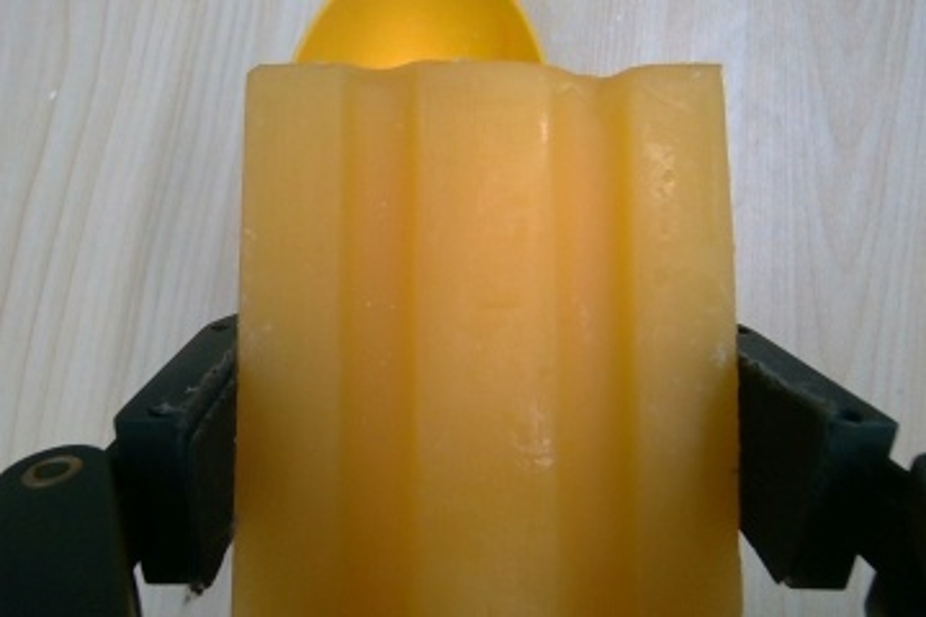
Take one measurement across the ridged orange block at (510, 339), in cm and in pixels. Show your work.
True size ≈ 6.6 cm
Opposite edges: (240, 339), (734, 339)
Apparent size = 734 - 240 = 494 px
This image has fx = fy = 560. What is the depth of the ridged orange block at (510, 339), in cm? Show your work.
Distance = focal length * true size / apparent size = 560 * 6.6 / 494 = 7.5 cm
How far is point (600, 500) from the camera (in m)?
0.073
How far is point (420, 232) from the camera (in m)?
0.072
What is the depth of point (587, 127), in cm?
7.5
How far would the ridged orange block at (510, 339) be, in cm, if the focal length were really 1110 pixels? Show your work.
Distance = focal length * true size / apparent size = 1110 * 6.6 / 494 = 14.8 cm
